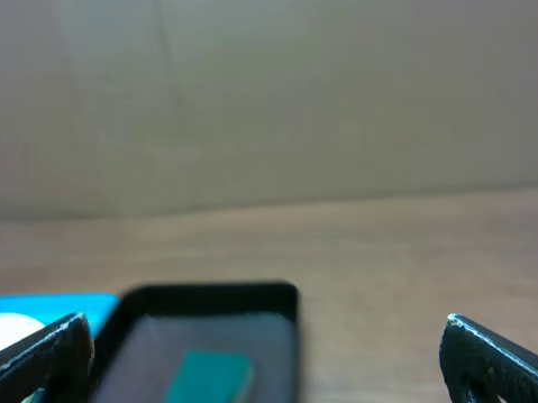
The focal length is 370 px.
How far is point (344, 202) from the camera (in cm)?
61.5
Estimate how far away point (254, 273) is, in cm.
45.7
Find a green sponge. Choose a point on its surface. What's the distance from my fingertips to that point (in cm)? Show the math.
Where the fingertips would meet: pixel (263, 333), depth: about 9.5 cm
Green sponge: pixel (213, 378), depth: about 27.9 cm
Forward = object depth - fingertip depth = 27.9 - 9.5 = 18.4 cm
Right of the fingertips: about -3.8 cm
Down from the fingertips: about 10.3 cm
Straight-line distance = sqrt(forward^2 + right^2 + down^2) = sqrt(18.4^2 + (-3.8)^2 + 10.3^2) = 21.4 cm
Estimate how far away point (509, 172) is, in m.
0.592
